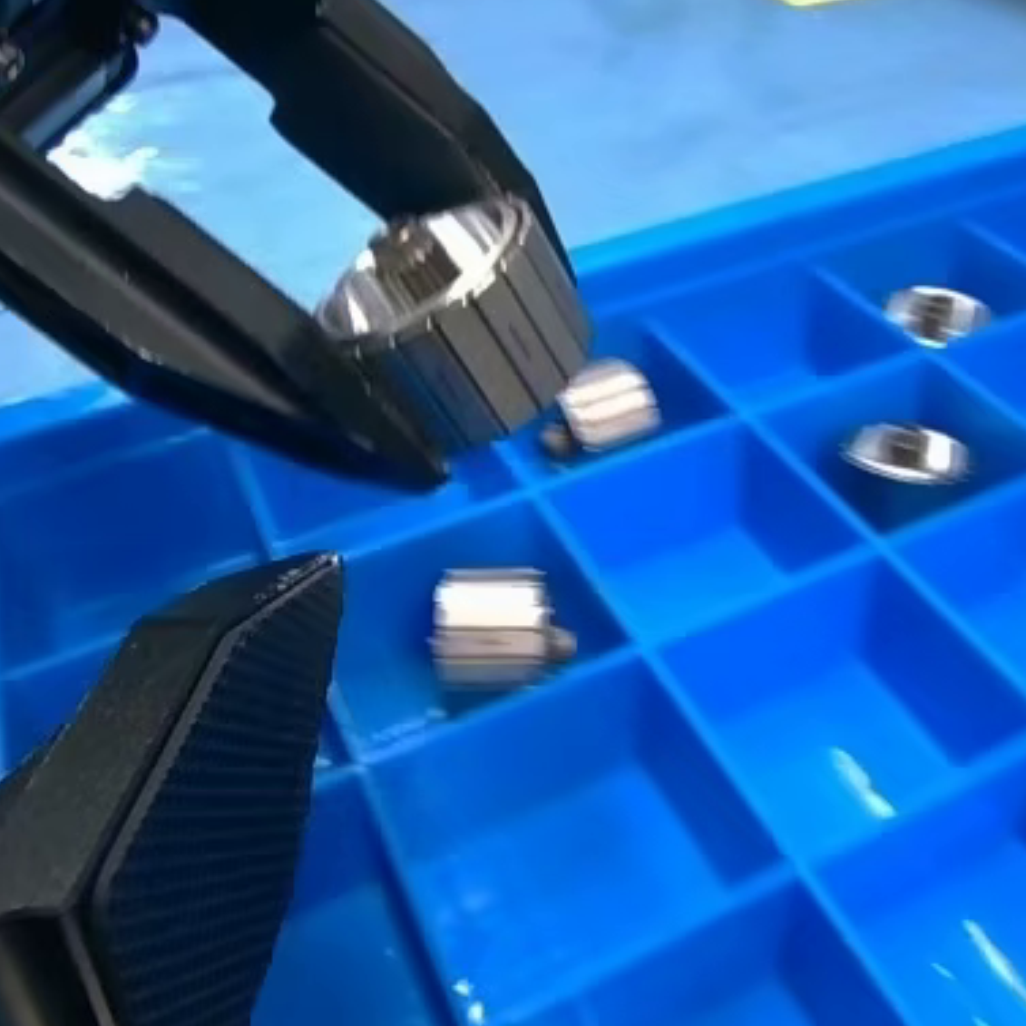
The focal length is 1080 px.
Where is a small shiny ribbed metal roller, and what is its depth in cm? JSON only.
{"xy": [464, 314], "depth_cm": 13.8}
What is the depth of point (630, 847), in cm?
20.9
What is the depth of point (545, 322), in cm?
14.7
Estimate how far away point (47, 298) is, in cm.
12.4
